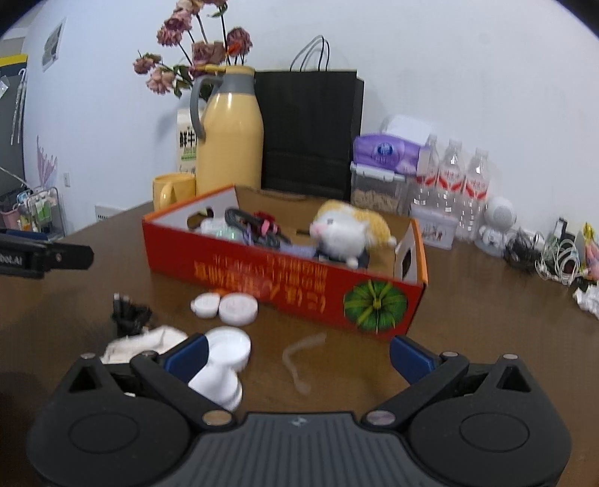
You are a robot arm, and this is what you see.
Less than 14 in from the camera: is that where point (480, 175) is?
nope
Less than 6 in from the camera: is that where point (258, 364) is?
nope
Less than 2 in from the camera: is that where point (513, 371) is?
nope
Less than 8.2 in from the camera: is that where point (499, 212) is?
nope
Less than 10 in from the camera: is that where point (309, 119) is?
nope
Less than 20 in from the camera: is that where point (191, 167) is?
nope
